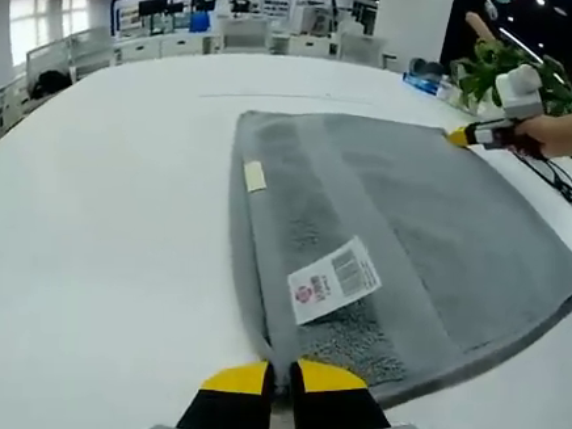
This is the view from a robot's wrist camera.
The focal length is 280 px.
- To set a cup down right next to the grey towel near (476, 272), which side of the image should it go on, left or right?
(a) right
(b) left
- (a)
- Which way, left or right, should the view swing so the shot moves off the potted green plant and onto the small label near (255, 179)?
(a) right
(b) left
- (b)
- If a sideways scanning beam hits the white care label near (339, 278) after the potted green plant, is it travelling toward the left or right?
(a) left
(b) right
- (a)
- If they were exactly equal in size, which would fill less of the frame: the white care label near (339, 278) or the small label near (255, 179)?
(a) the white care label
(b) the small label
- (b)
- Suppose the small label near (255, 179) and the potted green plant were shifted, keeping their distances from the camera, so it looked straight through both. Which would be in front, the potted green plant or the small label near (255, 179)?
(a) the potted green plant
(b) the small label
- (b)
